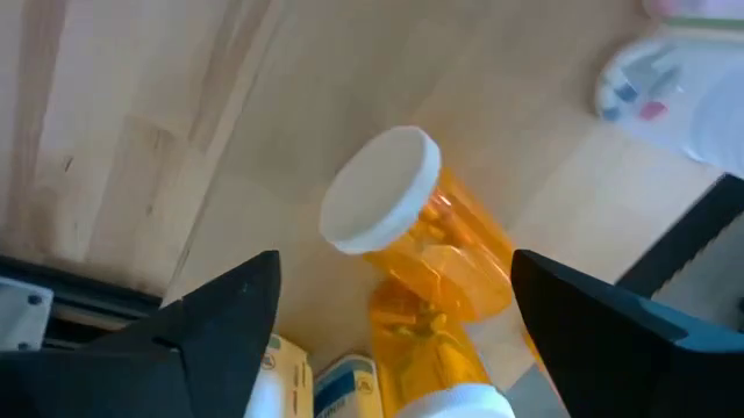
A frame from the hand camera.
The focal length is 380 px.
Q1. Quick check: is the end effector to the right of the white-capped orange bottle @ (445, 254)? Return a boolean.
A1. False

Q2. Does the straight-line distance between the gripper's fingertips and the white cap @ (473, 401) exceed 3 cm? Return a boolean.
A2. True

Q3. Image-space vertical direction needed to move the white-capped orange bottle @ (445, 254) onto the white cap @ (473, 401): up or down?
A3. down

